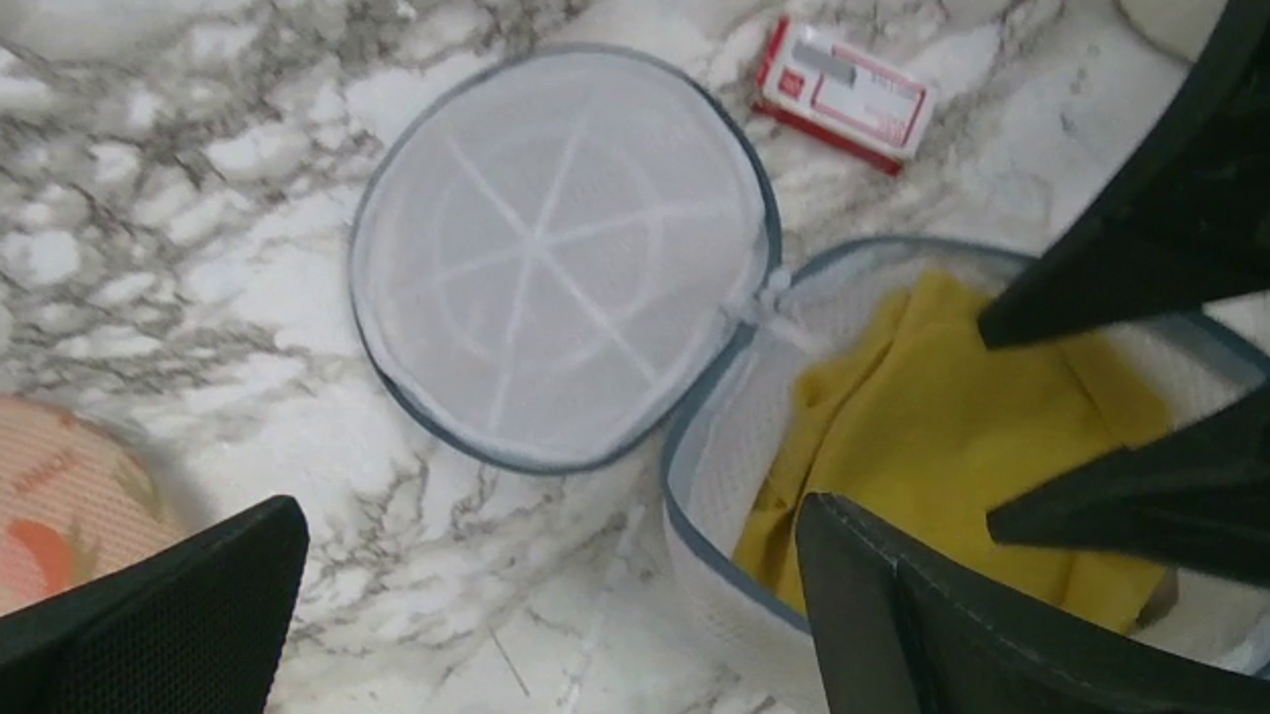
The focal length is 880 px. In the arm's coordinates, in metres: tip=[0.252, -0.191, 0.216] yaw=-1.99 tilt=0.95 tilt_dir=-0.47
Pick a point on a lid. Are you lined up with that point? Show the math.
Lid: at (569, 234)
Spot straight below the gripper: (527, 485)
Error right in the picture ~ 0.014 m
Error up in the picture ~ 0.093 m
Picture right, in the arm's axes = (cos(yaw), sin(yaw)) = (cos(-1.99), sin(-1.99)) = (-0.407, -0.913)
Picture up, in the arm's axes = (-sin(yaw), cos(yaw)) = (0.913, -0.407)
Move = error right * picture right + error up * picture up = 0.014 * (-0.407, -0.913) + 0.093 * (0.913, -0.407) = (0.079, -0.051) m
Goal = tip + move = (0.252, -0.191) + (0.079, -0.051) = (0.331, -0.242) m
Length of the move = sqrt(0.079**2 + (-0.051)**2) = 0.094 m
Lined up (within 0.02 m)? 0.094 >= 0.02, so no
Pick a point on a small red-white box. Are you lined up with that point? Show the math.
Small red-white box: at (832, 92)
Spot straight below the gripper: (527, 485)
Error right in the picture ~ 0.123 m
Error up in the picture ~ 0.159 m
Picture right, in the arm's axes = (cos(yaw), sin(yaw)) = (cos(-1.99), sin(-1.99)) = (-0.407, -0.913)
Picture up, in the arm's axes = (-sin(yaw), cos(yaw)) = (0.913, -0.407)
Move = error right * picture right + error up * picture up = 0.123 * (-0.407, -0.913) + 0.159 * (0.913, -0.407) = (0.095, -0.177) m
Goal = tip + move = (0.252, -0.191) + (0.095, -0.177) = (0.347, -0.368) m
Length of the move = sqrt(0.095**2 + (-0.177)**2) = 0.201 m
Lined up (within 0.02 m)? 0.201 >= 0.02, so no
